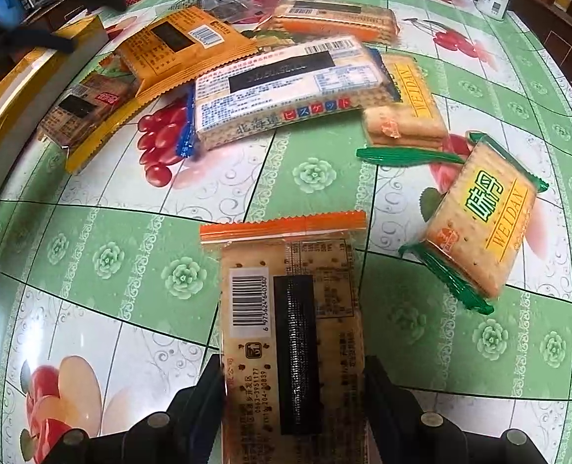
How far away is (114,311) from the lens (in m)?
0.127

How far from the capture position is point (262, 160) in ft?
0.519

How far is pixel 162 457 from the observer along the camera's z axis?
55 millimetres

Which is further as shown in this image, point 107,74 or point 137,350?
point 107,74

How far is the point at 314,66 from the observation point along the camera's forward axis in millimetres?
144

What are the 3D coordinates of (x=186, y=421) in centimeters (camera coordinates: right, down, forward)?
(-2.8, 5.0, 6.7)

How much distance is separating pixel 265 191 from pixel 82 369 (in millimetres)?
130

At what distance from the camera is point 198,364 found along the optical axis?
11.6cm

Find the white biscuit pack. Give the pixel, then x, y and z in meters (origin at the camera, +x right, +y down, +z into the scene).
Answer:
(279,91), at (-0.004, -0.070, 0.140)

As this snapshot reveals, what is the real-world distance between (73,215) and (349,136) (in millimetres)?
170

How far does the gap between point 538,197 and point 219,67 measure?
21.1 centimetres

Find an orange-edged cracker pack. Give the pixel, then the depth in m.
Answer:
(289, 358), 0.097 m

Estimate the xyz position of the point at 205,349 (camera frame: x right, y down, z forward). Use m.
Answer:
(-0.034, 0.049, 0.118)

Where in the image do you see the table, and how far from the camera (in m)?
(86, 258), 0.141 m

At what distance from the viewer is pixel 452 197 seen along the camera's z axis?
12.2 centimetres

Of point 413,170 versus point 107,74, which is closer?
point 413,170

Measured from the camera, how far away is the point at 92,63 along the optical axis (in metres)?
0.243

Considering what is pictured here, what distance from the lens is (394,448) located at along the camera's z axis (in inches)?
2.42

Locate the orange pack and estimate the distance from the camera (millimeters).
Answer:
(180, 48), 160 millimeters

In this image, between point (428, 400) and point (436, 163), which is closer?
point (428, 400)

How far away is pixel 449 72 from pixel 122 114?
0.241 meters
